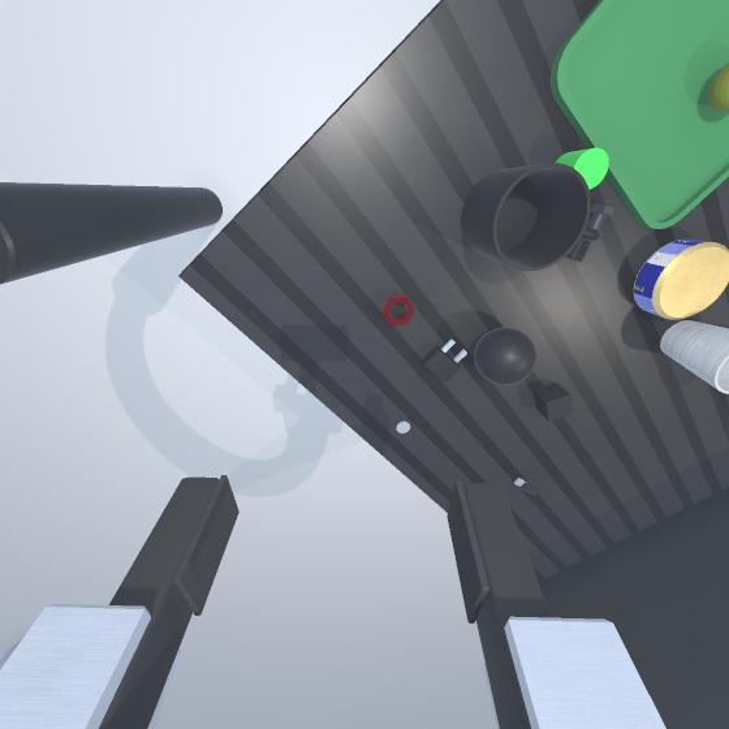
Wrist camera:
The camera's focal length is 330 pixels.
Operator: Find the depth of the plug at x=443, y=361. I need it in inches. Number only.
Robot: 15.6
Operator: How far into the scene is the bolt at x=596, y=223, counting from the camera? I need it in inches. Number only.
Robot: 13.5
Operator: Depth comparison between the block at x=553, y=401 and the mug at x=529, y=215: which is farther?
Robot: block
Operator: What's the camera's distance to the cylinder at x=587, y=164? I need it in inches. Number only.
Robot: 11.8
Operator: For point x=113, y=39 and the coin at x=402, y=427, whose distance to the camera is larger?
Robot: point x=113, y=39
